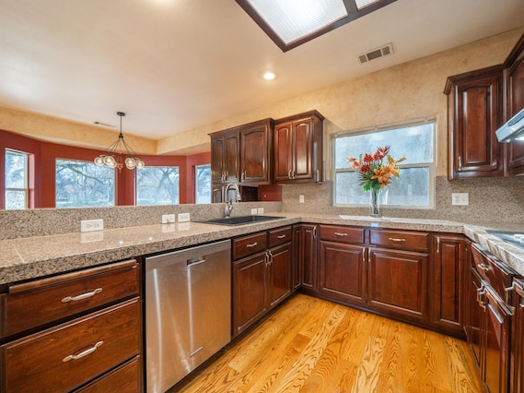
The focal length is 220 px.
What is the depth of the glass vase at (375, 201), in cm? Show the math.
Endpoints: (375, 189), (374, 217)
Physical size ≈ 31.6 cm
Size in pixels = √((375 - 374)² + (217 - 189)²) = 28 px
Depth = focal length · physical size / size in pixels = 220 · 31.6 / 28 = 248.3 cm
